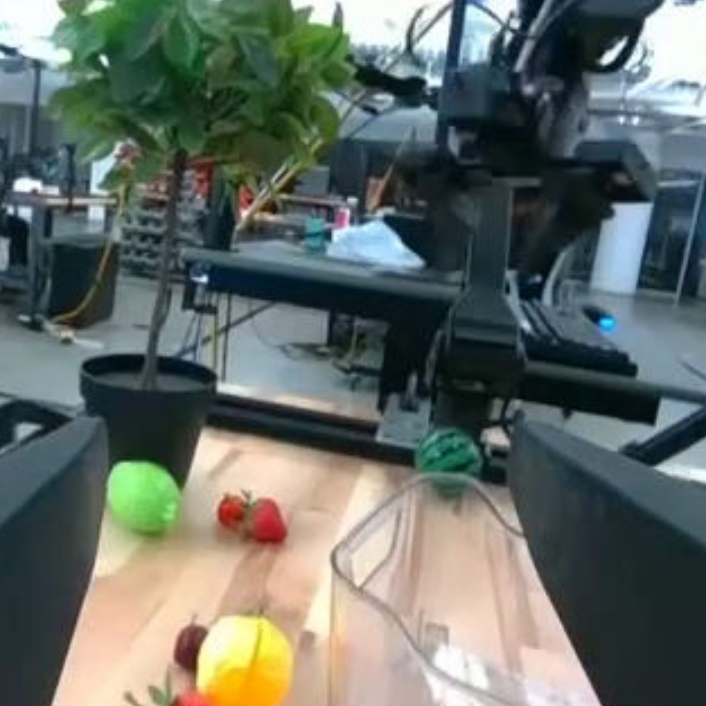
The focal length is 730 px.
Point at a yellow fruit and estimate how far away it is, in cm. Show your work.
Location: (246, 655)
Edge pixels: (197, 667), (292, 667)
Size in pixels = 292 - 197 = 95 px
Physical size ≈ 4.9 cm
Depth = focal length × physical size / size in pixels = 730 × 4.9 / 95 = 37.7 cm
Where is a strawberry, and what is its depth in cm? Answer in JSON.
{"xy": [267, 519], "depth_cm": 56.1}
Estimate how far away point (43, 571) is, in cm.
8.1
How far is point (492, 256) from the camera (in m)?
0.66
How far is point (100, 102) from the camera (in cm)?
54.0
